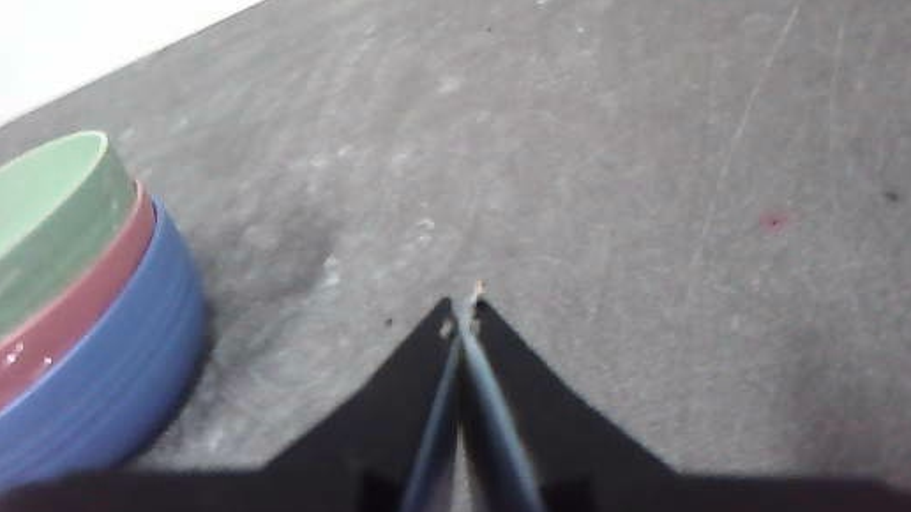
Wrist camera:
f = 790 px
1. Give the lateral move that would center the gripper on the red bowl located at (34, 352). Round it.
left by 0.15 m
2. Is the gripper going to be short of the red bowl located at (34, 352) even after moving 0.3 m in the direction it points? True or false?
false
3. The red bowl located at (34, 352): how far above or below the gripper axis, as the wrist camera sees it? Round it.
down by 0.09 m
